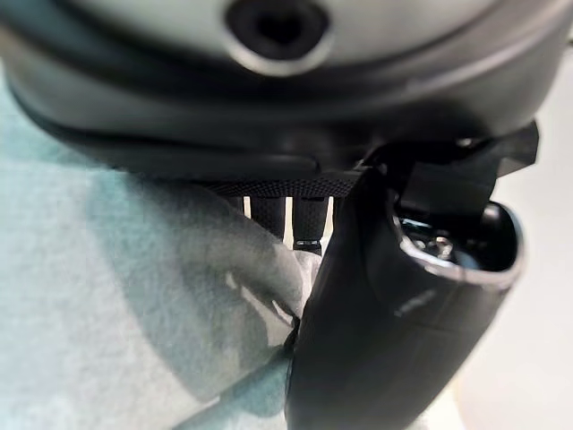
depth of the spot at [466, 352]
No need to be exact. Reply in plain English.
7cm, roughly.

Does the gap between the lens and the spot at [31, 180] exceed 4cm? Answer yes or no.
yes

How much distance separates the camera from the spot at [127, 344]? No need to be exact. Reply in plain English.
Its depth is about 7cm.

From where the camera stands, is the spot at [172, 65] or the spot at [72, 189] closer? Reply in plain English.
The spot at [172, 65] is nearer the lens.

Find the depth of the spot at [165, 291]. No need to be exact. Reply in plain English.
Somewhere near 7cm.

